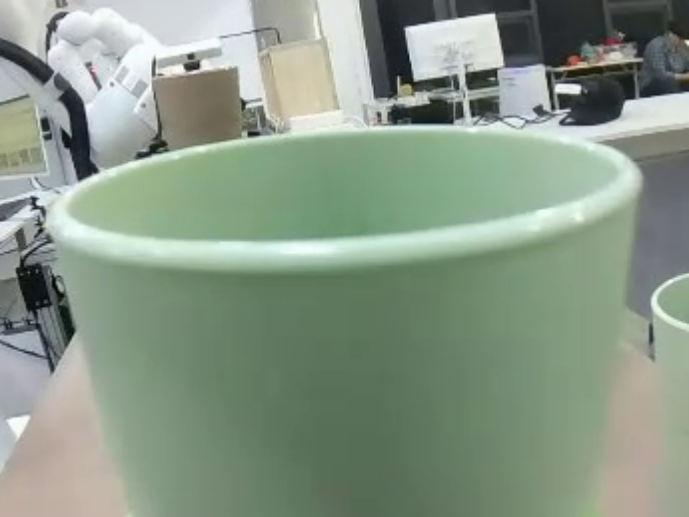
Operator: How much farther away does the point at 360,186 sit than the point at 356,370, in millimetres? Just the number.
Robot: 60
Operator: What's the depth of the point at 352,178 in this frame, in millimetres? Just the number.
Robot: 122
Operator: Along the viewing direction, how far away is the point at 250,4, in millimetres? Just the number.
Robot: 5127
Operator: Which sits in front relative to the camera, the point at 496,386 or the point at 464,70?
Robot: point at 496,386
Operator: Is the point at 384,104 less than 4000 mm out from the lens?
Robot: no
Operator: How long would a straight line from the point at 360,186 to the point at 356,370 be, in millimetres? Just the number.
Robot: 64
